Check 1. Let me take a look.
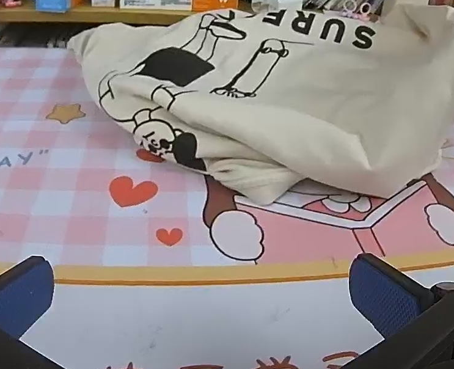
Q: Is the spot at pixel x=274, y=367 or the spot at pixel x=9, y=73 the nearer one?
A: The spot at pixel x=274, y=367 is in front.
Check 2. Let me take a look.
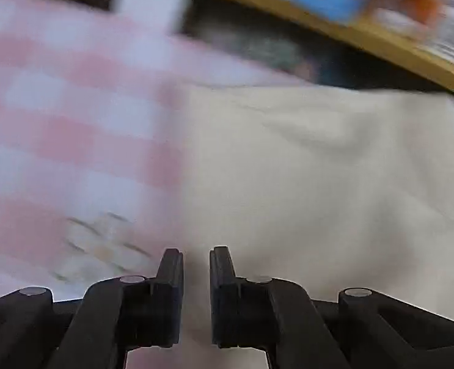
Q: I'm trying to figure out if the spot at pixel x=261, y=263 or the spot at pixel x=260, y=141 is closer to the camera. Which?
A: The spot at pixel x=261, y=263 is the nearer one.
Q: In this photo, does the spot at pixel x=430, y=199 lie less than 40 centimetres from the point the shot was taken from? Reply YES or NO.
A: YES
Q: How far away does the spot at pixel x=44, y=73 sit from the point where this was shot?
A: It's about 22.3 centimetres away.
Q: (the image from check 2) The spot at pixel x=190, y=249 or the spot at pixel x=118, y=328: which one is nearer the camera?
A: That's the spot at pixel x=118, y=328.
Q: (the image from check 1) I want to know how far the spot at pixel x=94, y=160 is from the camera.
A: Close to 33.3 centimetres.
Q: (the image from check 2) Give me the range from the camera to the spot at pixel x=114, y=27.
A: Its depth is about 26.2 centimetres.
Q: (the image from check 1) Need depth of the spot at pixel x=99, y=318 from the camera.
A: Maybe 22.5 centimetres.
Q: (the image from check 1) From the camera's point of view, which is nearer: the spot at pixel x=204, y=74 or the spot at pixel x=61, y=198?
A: It's the spot at pixel x=61, y=198.
